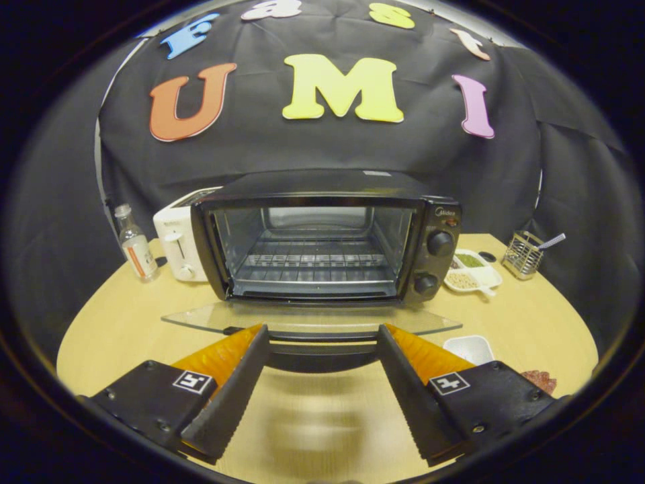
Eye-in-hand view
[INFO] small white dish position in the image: (473, 348)
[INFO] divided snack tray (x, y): (473, 271)
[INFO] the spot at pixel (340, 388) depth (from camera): 18.7 cm
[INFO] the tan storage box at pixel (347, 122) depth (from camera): not in frame
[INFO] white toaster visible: yes
